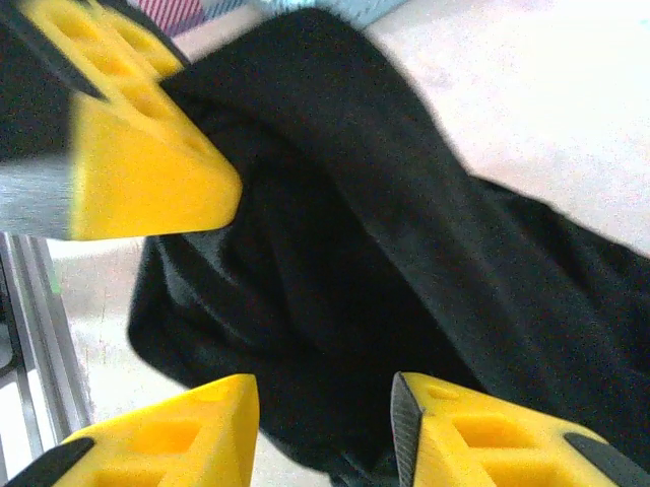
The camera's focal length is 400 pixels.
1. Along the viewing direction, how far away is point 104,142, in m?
0.083 m
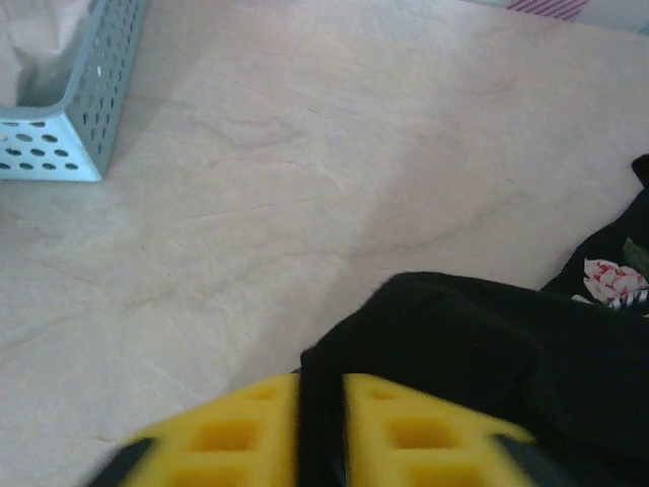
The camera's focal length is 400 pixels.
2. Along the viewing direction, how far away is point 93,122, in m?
0.273 m
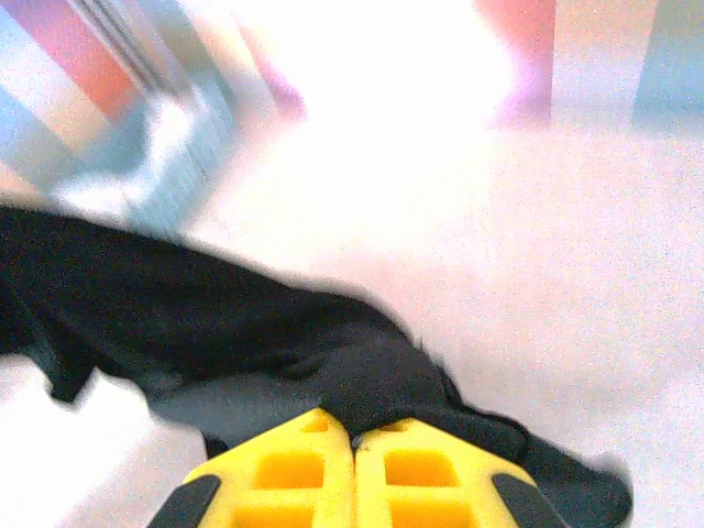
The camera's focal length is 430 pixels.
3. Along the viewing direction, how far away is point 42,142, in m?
0.681 m
